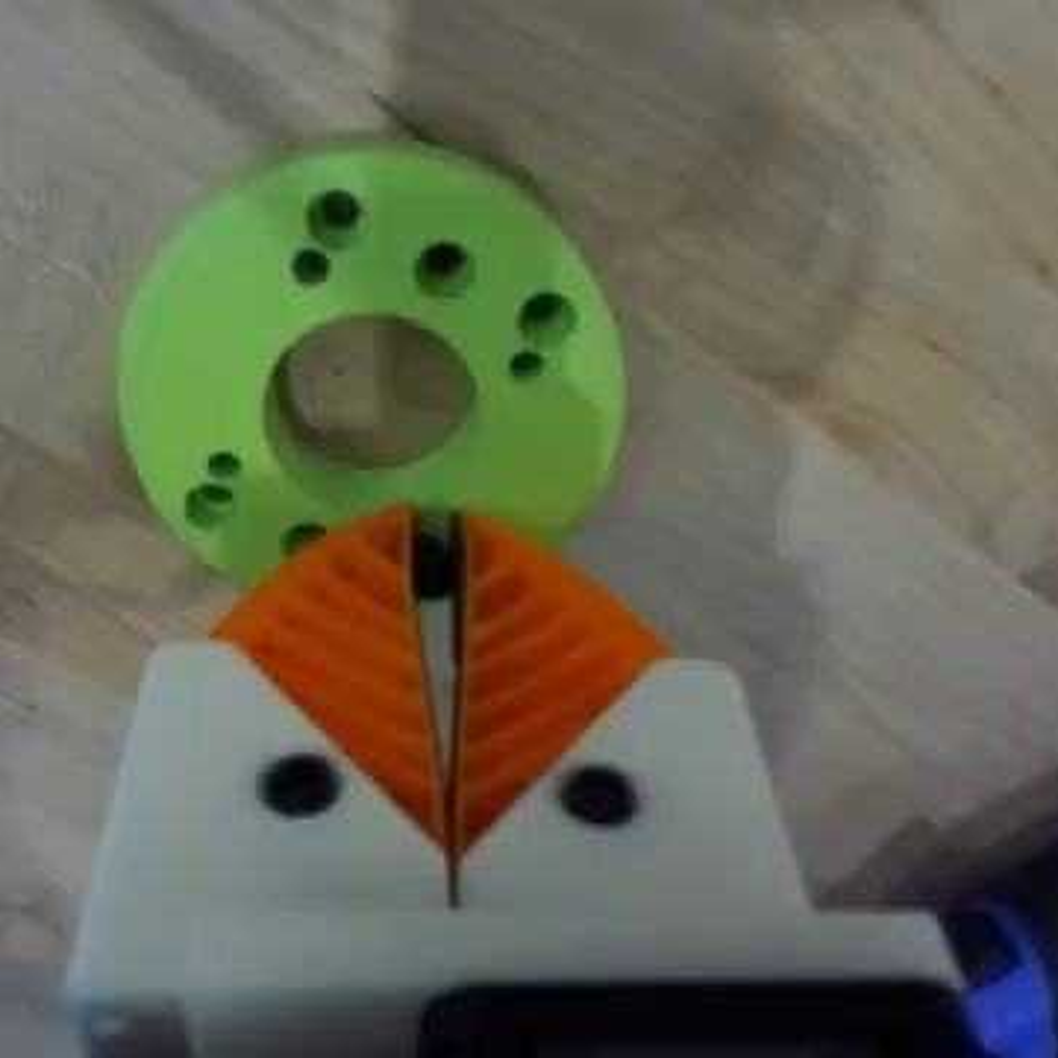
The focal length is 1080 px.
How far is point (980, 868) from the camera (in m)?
0.274
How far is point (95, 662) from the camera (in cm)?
23.5
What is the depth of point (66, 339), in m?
0.200
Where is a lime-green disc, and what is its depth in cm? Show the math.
Location: (371, 230)
Opposite edges: (119, 387), (614, 320)
Apparent size = √((614 − 119)² + (387 − 320)²) = 500 px
True size ≈ 8.5 cm
Depth = focal length × true size / apparent size = 1080 × 8.5 / 500 = 18.4 cm
